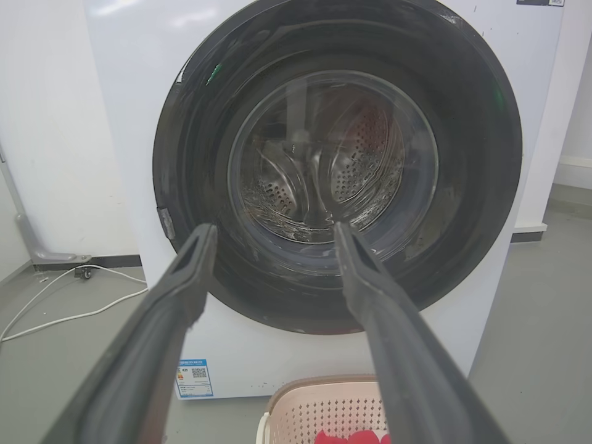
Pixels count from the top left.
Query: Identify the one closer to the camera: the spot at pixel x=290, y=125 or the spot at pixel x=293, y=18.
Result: The spot at pixel x=293, y=18
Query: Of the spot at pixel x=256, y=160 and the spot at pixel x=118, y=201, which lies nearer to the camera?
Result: The spot at pixel x=256, y=160
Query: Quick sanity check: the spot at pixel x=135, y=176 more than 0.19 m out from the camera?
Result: Yes
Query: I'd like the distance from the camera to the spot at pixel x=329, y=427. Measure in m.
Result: 0.566 m
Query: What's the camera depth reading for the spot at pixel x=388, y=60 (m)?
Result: 0.366 m
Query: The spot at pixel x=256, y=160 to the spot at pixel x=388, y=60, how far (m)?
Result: 0.227 m
